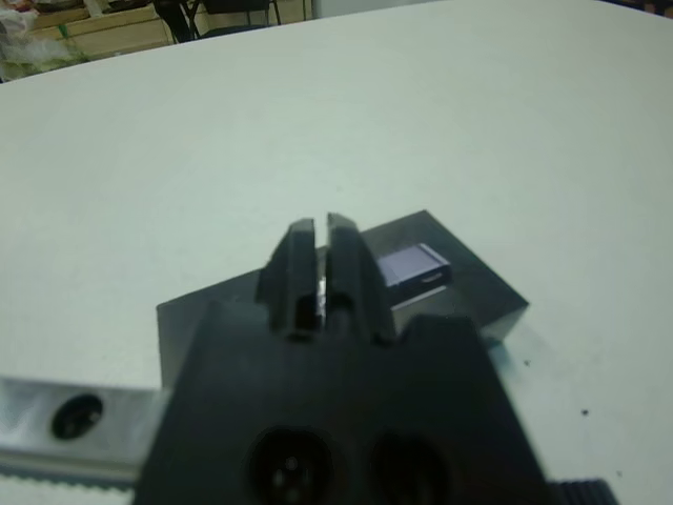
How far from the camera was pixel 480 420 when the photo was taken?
45 millimetres

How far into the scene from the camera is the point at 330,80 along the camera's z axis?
0.31 metres

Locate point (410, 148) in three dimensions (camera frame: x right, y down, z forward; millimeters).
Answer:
(70, -79, 234)

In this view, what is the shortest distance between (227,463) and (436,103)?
0.30 metres

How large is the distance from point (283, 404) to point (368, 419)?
12mm

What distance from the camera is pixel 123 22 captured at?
206.0cm

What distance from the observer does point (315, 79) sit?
30.8cm

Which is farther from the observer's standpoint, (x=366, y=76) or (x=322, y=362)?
(x=366, y=76)

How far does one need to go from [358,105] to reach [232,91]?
0.13 m

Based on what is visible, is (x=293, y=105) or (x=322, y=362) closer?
(x=322, y=362)

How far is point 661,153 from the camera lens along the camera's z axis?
0.709ft

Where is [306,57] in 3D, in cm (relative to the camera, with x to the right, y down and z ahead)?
(-1.2, -21.5, 34.0)

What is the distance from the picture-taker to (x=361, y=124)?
256 mm

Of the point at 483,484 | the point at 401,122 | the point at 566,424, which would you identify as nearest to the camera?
the point at 483,484

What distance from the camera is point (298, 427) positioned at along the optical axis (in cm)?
4.3

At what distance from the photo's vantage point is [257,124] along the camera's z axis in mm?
268

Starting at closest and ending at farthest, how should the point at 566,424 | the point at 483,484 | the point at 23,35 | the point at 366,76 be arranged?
the point at 483,484, the point at 566,424, the point at 366,76, the point at 23,35

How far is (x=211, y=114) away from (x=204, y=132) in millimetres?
28

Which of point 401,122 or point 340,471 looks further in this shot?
point 401,122

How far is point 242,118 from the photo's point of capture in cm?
27.7

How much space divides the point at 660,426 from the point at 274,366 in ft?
0.55

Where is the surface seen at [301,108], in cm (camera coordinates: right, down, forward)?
(-1.5, -13.0, 27.8)

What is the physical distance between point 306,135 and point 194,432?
0.24 metres
